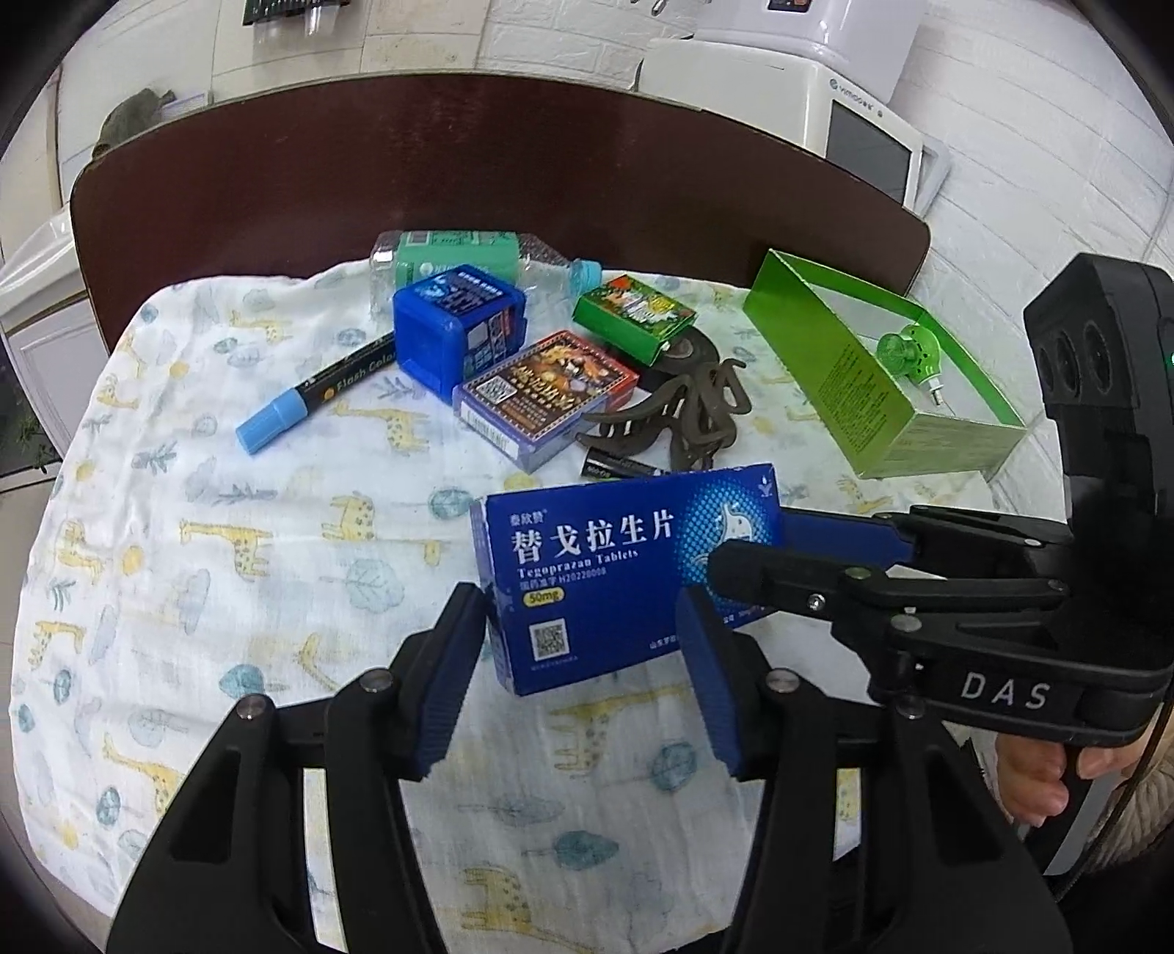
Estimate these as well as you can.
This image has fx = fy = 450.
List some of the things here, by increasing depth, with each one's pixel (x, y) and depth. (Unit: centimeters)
1. blue marker pen: [295, 404]; 19.0 cm
2. brown hair claw clip: [698, 408]; 22.2 cm
3. green small box: [632, 315]; 25.2 cm
4. clear plastic bottle: [552, 283]; 27.3 cm
5. green open box: [825, 323]; 28.3 cm
6. green light bulb: [914, 353]; 36.6 cm

